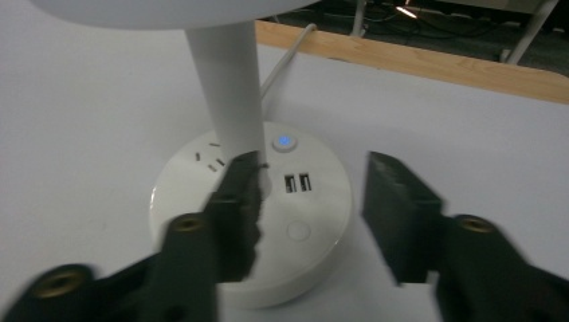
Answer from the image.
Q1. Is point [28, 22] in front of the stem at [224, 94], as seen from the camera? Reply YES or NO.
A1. NO

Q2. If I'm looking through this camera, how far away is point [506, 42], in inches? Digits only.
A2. 61.0

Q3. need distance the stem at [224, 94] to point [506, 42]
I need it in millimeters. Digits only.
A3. 1983

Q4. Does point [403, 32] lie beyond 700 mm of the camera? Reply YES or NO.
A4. YES

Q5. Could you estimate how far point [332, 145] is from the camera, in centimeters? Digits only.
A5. 23.1

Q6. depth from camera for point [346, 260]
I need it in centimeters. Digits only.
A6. 17.0

